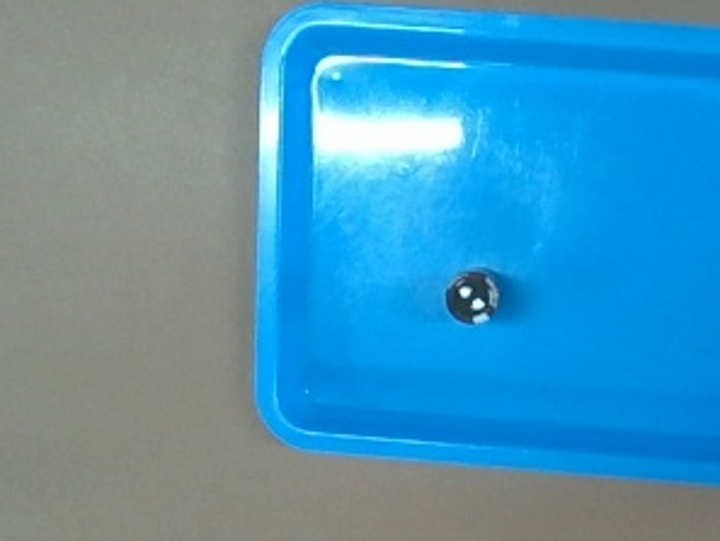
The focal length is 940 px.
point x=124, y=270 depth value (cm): 63.0
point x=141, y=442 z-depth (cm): 63.7
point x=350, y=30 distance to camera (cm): 56.5
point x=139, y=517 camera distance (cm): 64.2
